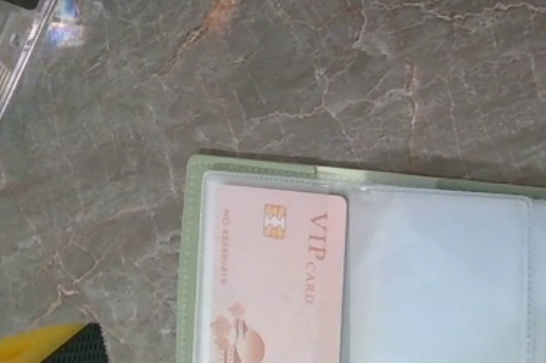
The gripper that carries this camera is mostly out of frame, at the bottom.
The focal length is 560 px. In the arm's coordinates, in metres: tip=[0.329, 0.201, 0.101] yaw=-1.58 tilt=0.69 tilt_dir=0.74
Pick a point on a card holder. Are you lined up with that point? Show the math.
Card holder: pixel (196, 287)
Where the gripper would land if it went straight down: (491, 267)
Offset right in the picture: about -0.112 m
Offset up in the picture: about -0.018 m
Picture right, in the arm's axes = (cos(yaw), sin(yaw)) = (cos(-1.58), sin(-1.58)) = (-0.009, -1.000)
Picture up, in the arm's axes = (-sin(yaw), cos(yaw)) = (1.000, -0.009)
Move = offset right * picture right + offset up * picture up = -0.112 * (-0.009, -1.000) + (-0.018) * (1.000, -0.009) = (-0.017, 0.112) m
Goal = tip + move = (0.329, 0.201) + (-0.017, 0.112) = (0.312, 0.313) m
Distance to move = sqrt((-0.017)^2 + 0.112^2) = 0.113 m
Lined up (within 0.02 m)? 0.113 >= 0.02, so no
